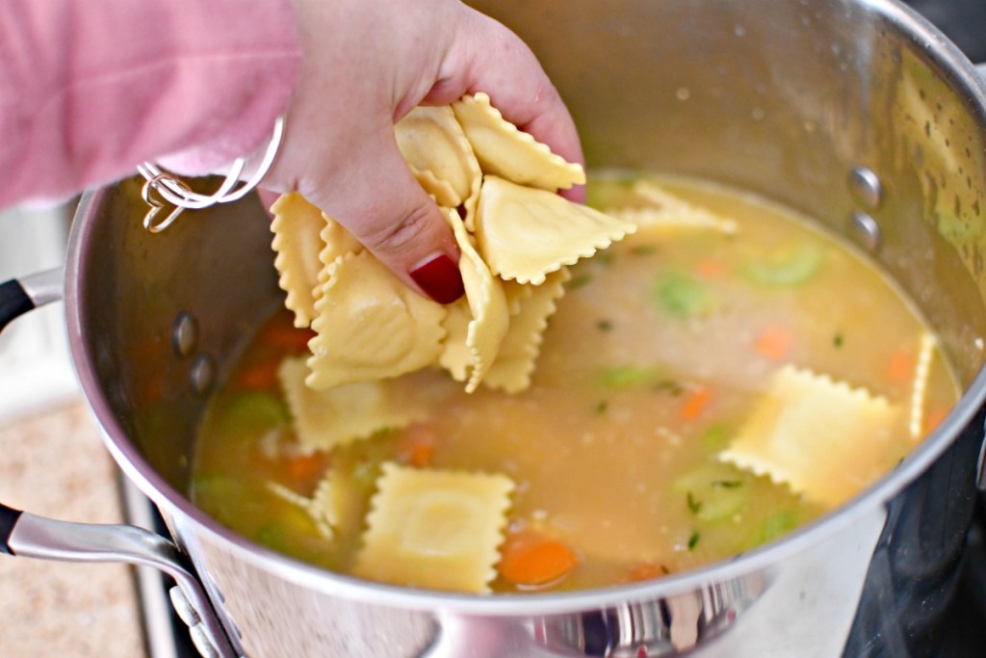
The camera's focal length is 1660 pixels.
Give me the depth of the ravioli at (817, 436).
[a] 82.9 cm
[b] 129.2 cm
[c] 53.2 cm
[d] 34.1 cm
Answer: c
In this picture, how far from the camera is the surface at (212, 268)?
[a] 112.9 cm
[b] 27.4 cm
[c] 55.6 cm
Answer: c
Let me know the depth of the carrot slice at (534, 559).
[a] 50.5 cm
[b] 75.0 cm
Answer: a
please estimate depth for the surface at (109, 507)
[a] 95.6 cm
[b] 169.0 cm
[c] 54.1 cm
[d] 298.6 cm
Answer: c
